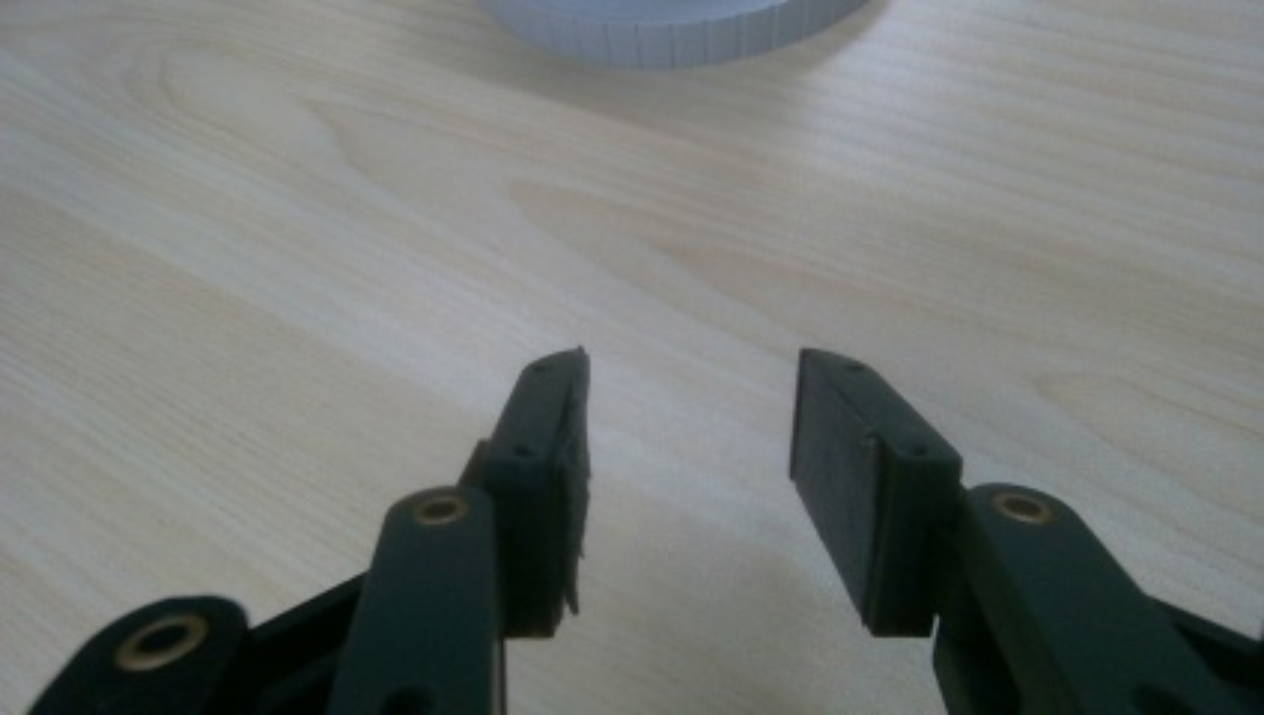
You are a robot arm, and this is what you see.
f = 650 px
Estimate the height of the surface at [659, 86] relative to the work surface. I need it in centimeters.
0.0
